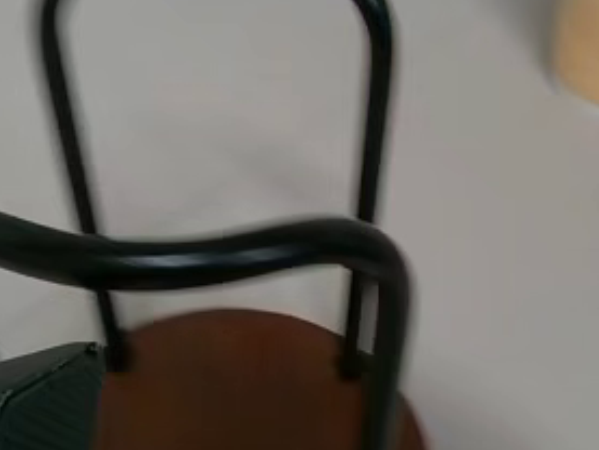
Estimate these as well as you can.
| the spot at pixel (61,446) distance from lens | 0.087 meters |
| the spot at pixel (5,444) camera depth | 0.072 meters |
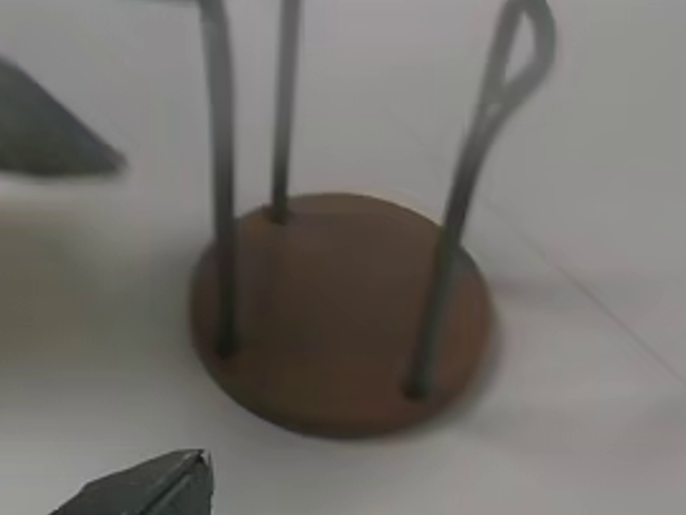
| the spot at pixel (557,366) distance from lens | 0.349 meters |
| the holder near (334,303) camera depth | 0.350 meters |
